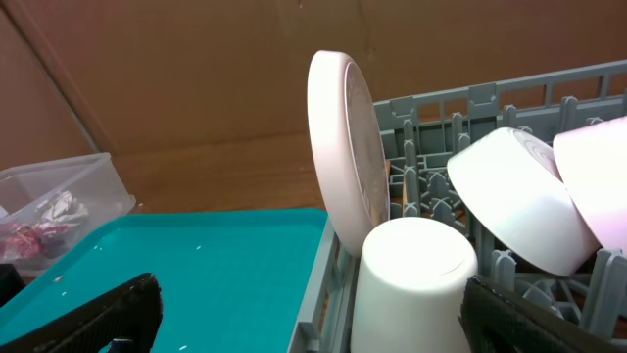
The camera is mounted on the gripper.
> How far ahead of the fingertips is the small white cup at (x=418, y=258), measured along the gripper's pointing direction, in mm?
About 50 millimetres
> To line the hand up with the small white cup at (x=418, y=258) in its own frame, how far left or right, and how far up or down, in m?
0.052 metres to the right / 0.028 metres down
